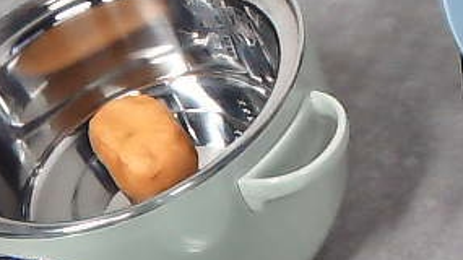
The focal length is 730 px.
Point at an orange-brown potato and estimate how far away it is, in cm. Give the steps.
Position in the image: (140, 143)
Opposite edges: (106, 167), (177, 120)
Span in pixels = sqrt((177 - 106)^2 + (167 - 120)^2) = 85 px
Actual span: about 5.2 cm
Depth = focal length * actual span / span in pixels = 730 * 5.2 / 85 = 44.7 cm
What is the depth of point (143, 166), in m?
0.440
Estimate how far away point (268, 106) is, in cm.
38.6
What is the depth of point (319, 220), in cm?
42.9
